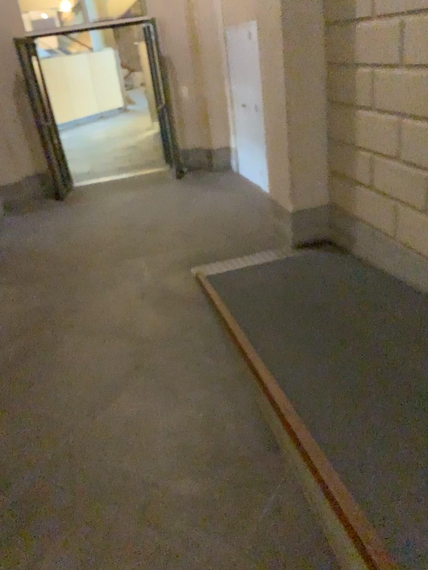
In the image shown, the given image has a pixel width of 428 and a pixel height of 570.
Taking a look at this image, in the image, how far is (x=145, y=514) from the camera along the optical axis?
205 cm

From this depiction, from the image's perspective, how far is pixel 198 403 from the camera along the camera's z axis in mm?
2643

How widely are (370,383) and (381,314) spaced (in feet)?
2.43

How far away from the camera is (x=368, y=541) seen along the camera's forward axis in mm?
1459

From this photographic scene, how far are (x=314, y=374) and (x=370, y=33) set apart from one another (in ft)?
7.10

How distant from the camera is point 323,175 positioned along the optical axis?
4203mm

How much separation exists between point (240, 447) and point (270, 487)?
27 cm

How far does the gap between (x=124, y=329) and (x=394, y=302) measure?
6.03ft

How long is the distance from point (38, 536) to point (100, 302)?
207cm

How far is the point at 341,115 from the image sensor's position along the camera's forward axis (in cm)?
366

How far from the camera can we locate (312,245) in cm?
435

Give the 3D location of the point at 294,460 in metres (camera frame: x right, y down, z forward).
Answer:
(0.36, 0.80, 2.11)

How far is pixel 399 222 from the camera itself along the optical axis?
3.21m

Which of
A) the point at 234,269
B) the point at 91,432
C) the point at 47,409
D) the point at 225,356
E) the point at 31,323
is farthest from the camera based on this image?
the point at 234,269

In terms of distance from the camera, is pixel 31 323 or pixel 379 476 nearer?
pixel 379 476

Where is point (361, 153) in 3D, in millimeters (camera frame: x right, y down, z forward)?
(1078, -912, 3500)

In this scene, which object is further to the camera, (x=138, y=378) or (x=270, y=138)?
(x=270, y=138)

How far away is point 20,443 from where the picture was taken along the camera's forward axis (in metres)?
2.54

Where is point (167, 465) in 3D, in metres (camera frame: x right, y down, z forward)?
(-0.22, 0.88, 2.27)

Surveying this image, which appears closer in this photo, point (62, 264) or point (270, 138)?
point (270, 138)

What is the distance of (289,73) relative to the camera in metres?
3.75

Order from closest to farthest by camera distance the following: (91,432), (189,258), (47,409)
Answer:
(91,432)
(47,409)
(189,258)

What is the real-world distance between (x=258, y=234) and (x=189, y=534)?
3213 mm
